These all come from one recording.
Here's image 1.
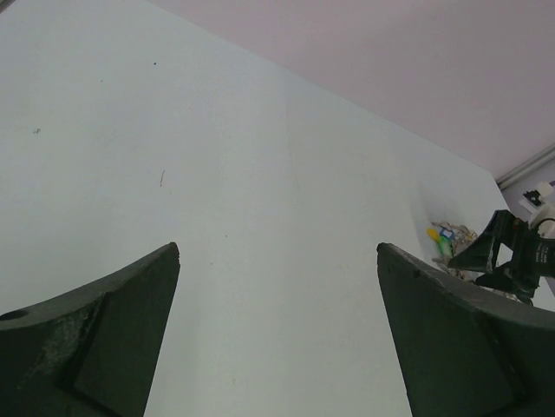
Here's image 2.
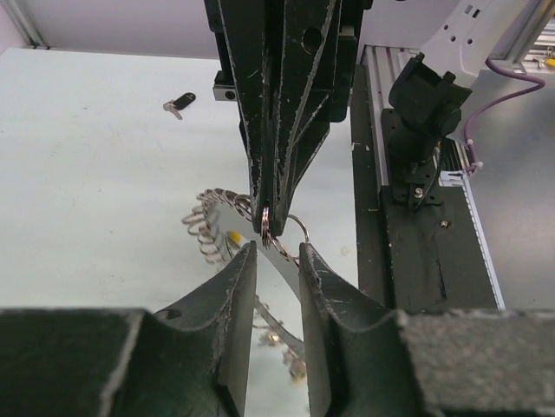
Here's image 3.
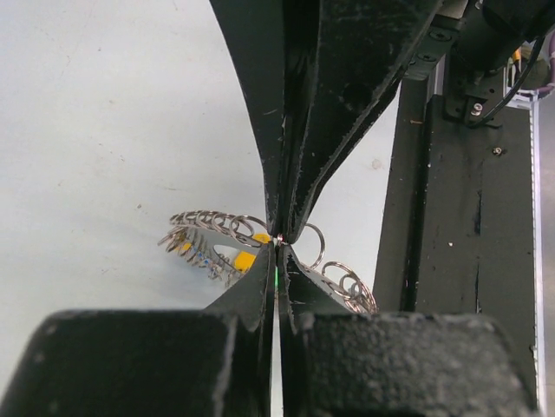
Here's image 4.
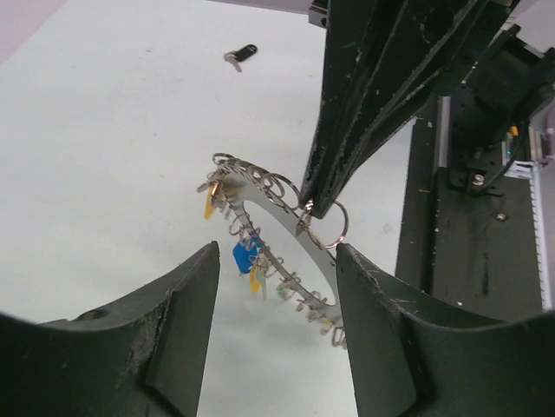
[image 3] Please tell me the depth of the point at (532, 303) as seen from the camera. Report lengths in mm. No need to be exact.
The point at (532, 303) lies at roughly 333 millimeters from the camera.
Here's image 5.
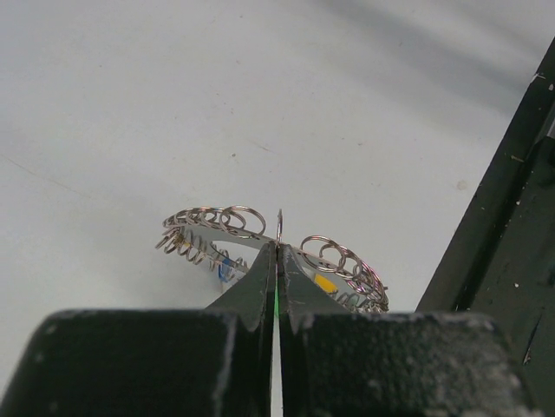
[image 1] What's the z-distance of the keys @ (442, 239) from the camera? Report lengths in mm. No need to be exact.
In camera coordinates, the keys @ (442, 239) has a depth of 642 millimeters.
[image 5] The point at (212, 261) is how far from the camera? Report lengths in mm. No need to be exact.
Measured from the camera, the point at (212, 261) is 336 millimeters away.
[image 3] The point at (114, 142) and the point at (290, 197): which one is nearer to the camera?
The nearer to the camera, of the point at (114, 142) and the point at (290, 197), is the point at (290, 197).
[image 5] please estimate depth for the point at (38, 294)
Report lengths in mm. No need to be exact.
The camera sees the point at (38, 294) at a depth of 326 millimeters.
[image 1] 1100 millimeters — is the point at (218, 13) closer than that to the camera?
yes
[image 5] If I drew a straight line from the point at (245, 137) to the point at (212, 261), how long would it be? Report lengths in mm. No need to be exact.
A string stretched from the point at (245, 137) to the point at (212, 261) would measure 149 millimeters.
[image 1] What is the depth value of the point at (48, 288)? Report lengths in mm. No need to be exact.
Along the camera's viewing axis, the point at (48, 288) is 289 millimeters out.
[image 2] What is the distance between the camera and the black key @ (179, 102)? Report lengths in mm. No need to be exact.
The black key @ (179, 102) lies at roughly 601 millimeters from the camera.
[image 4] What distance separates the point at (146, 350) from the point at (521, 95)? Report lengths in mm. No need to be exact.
The actual distance between the point at (146, 350) and the point at (521, 95) is close to 444 millimeters.
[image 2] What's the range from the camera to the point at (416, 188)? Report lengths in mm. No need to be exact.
The range from the camera to the point at (416, 188) is 477 millimeters.
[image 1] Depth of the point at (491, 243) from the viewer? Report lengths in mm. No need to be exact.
Looking through the camera, the point at (491, 243) is about 533 millimeters away.
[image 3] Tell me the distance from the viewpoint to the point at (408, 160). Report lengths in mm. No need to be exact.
The estimated depth of the point at (408, 160) from the camera is 388 millimeters.
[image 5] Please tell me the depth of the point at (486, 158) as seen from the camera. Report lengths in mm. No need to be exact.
The point at (486, 158) is at a depth of 384 millimeters.
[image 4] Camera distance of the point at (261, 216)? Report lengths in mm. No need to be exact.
The distance from the camera to the point at (261, 216) is 431 millimeters.
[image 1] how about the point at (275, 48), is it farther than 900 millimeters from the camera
no
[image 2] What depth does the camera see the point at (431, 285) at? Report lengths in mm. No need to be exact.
In camera coordinates, the point at (431, 285) has a depth of 404 millimeters.
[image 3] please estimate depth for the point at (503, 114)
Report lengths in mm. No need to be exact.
The distance between the lens and the point at (503, 114) is 404 millimeters.
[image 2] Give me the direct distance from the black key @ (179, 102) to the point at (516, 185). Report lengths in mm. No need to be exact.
distance from the black key @ (179, 102) to the point at (516, 185) is roughly 563 millimeters
